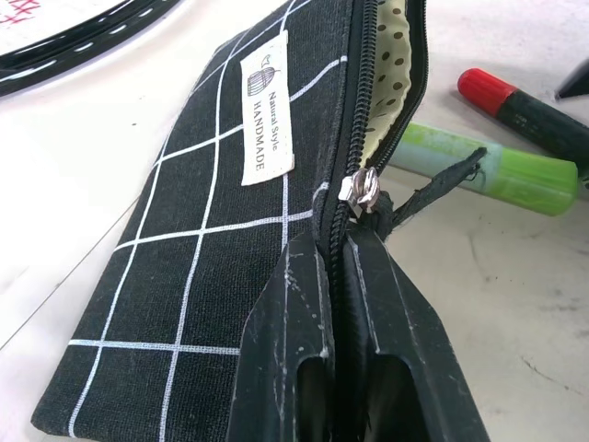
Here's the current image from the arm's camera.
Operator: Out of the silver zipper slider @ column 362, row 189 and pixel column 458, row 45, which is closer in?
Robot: the silver zipper slider @ column 362, row 189
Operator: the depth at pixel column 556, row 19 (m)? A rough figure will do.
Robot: approx. 0.26 m
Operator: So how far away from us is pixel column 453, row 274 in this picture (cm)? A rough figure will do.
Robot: approx. 15 cm
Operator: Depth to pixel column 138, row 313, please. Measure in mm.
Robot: approx. 139 mm
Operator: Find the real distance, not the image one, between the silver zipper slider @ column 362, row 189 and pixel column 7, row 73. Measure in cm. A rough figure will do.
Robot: approx. 27 cm
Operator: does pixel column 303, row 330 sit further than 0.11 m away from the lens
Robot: no
